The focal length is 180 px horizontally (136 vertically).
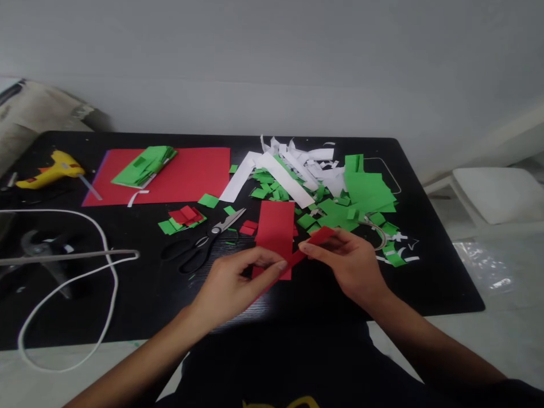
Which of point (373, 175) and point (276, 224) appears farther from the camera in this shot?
point (373, 175)

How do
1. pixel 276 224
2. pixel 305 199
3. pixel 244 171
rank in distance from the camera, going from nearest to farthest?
1. pixel 276 224
2. pixel 305 199
3. pixel 244 171

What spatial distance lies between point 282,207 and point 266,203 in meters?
0.040

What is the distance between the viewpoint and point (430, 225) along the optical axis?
393mm

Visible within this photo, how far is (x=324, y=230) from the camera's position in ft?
0.803

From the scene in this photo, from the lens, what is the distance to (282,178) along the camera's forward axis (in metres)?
0.437

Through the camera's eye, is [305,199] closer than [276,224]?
No

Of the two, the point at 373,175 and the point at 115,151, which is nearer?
the point at 373,175

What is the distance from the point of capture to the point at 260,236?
37.3cm

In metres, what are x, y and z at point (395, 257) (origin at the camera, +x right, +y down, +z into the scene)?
(0.259, 0.148, 0.359)

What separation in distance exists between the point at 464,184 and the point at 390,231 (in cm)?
82.5

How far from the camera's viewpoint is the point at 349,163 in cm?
43.5

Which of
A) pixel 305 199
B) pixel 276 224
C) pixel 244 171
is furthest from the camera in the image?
pixel 244 171

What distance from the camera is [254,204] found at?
42.5cm

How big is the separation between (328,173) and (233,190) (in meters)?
0.242

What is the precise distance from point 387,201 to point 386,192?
31mm

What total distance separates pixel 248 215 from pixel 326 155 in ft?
0.978

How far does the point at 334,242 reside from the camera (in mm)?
265

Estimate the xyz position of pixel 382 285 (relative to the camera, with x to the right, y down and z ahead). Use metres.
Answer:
(0.139, 0.137, 0.219)

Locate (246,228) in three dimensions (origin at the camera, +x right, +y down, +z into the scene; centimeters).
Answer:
(-5.2, 6.9, 39.3)

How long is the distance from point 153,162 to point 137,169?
0.038 m

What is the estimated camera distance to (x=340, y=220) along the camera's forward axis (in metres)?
0.391

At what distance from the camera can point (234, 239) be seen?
0.383m
